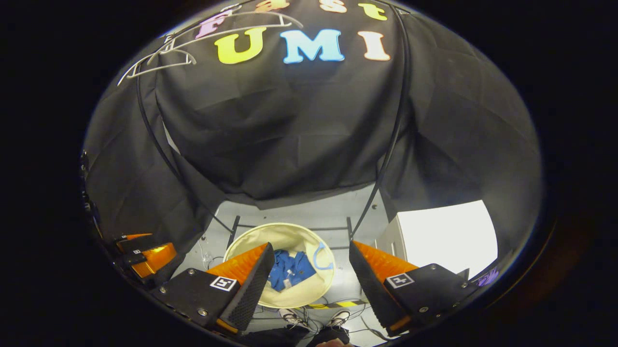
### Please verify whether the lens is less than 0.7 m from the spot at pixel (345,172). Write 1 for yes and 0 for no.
0

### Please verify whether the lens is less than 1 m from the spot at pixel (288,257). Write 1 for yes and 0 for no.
1

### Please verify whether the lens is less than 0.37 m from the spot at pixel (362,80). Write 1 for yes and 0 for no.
0

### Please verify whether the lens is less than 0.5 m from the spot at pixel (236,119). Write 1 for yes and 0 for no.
0

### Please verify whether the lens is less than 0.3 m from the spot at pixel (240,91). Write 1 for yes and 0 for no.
0

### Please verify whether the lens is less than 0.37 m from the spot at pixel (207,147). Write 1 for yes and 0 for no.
0

